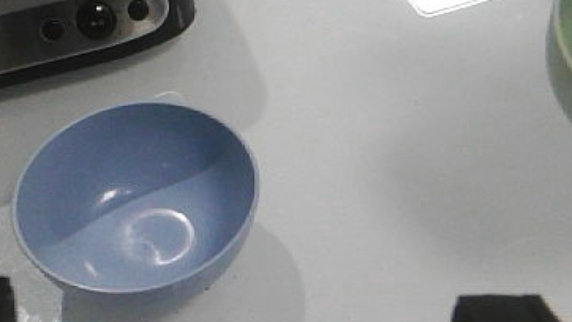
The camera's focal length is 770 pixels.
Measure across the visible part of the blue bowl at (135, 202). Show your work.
Physical span ≈ 13.3 cm
Edges: (15, 198), (256, 198)
Apparent span = 256 - 15 = 241 px
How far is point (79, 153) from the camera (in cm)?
46.1
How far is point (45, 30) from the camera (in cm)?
52.8
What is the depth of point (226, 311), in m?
0.432
